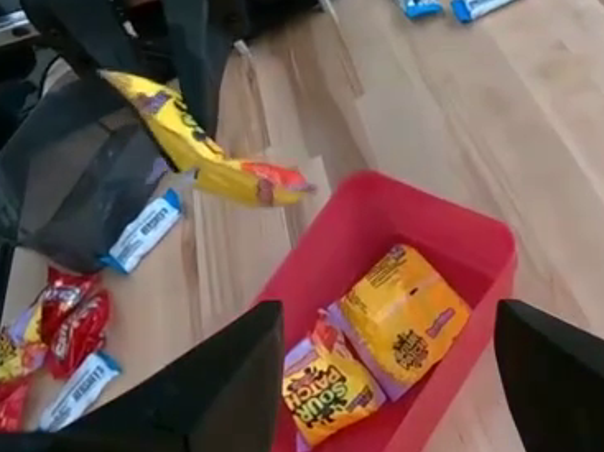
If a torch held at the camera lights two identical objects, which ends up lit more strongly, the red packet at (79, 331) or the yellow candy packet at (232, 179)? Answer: The yellow candy packet.
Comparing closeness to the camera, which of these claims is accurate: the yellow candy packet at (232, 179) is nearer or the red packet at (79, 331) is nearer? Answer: The yellow candy packet is nearer.
